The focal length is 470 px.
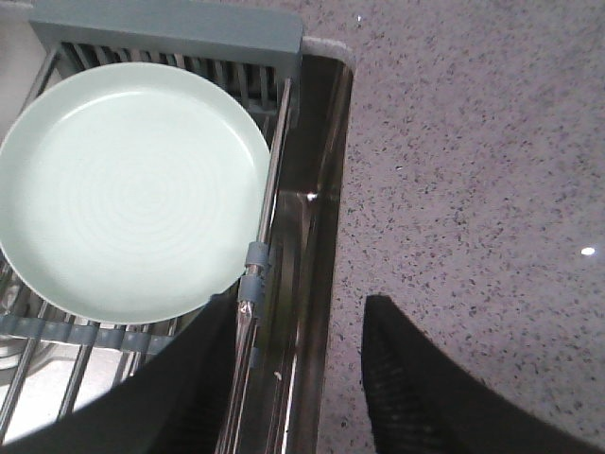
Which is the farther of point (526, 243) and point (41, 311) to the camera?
point (41, 311)

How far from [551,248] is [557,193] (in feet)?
0.122

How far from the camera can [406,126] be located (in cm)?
29.7

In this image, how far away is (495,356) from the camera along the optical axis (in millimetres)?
236

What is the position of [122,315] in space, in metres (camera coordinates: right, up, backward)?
(-0.114, -0.059, -0.283)

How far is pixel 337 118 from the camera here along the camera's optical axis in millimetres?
332

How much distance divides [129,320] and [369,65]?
22.8 centimetres

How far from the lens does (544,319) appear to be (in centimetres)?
24.5

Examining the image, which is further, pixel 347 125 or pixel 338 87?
pixel 338 87

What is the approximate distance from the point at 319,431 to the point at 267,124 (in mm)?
241

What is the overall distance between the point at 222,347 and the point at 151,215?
0.240m

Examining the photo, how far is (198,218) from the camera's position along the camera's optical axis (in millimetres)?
321

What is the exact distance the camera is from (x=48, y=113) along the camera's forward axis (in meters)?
0.324

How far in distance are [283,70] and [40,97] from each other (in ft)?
0.559

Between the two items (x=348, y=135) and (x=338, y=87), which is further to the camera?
(x=338, y=87)

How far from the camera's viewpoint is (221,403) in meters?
0.102

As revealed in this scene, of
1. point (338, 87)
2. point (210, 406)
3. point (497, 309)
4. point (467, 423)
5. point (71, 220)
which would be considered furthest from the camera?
point (338, 87)

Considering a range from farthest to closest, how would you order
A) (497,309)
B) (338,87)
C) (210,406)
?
(338,87), (497,309), (210,406)

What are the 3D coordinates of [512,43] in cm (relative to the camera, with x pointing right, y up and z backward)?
(14.5, 12.5, -32.9)

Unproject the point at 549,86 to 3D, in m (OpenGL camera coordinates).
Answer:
(0.162, 0.090, -0.314)

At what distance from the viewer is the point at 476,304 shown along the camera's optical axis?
0.813 feet

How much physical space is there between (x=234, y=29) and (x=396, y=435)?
30.1 centimetres

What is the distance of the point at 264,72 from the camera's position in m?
0.343
